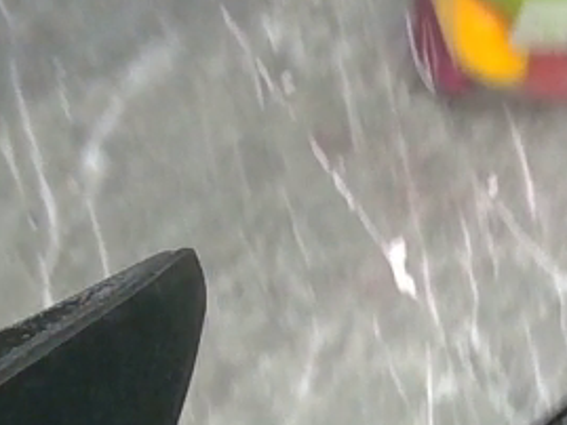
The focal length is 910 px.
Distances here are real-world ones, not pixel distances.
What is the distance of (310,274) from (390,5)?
0.643 feet

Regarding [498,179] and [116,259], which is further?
[498,179]

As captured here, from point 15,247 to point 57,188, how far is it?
0.125 ft

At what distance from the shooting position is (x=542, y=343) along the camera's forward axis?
20.96 inches

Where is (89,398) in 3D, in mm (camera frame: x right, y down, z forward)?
(-22, 22, 118)

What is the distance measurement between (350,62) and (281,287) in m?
0.155

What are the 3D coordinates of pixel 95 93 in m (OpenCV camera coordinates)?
(-0.102, -0.069, 0.553)

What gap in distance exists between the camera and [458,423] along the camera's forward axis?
51.0 centimetres

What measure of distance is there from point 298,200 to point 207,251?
0.194ft

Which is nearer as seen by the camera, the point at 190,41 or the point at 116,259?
the point at 116,259

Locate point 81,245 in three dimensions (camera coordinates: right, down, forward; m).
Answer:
(-0.102, 0.016, 0.520)

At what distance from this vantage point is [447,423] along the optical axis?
1.671 feet

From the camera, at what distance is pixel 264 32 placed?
0.582 meters

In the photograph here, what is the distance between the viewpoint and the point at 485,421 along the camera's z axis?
513 mm

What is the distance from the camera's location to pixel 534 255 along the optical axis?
0.552m

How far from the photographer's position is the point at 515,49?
49.6 centimetres

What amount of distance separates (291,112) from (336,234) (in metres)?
0.082

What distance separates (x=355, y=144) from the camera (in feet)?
1.847

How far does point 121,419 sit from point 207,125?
43.6 cm

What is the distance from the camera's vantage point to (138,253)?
1.716 feet
